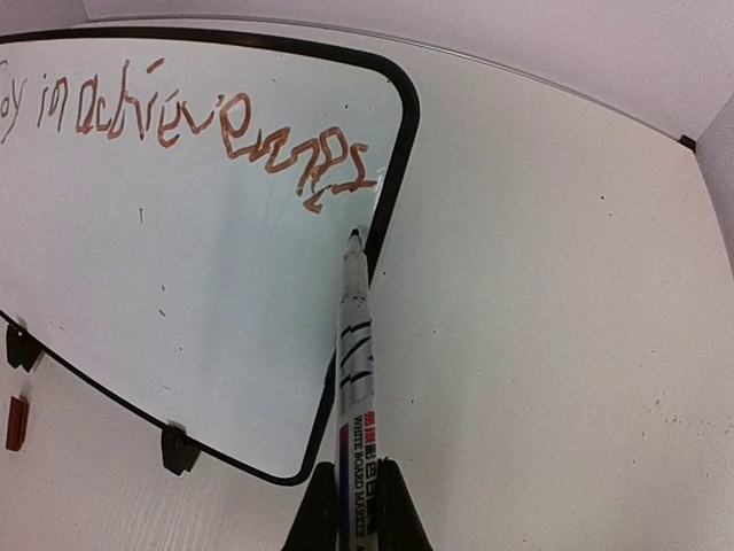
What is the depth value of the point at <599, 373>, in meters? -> The depth is 0.264 m.
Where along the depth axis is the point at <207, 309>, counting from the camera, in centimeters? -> Estimated at 17.1 cm.
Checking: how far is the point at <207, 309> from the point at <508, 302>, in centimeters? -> The distance is about 21.9 cm.
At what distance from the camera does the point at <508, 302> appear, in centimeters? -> 28.8 cm from the camera.
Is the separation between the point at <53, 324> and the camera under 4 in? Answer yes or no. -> no
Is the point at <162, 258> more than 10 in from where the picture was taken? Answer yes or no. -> no
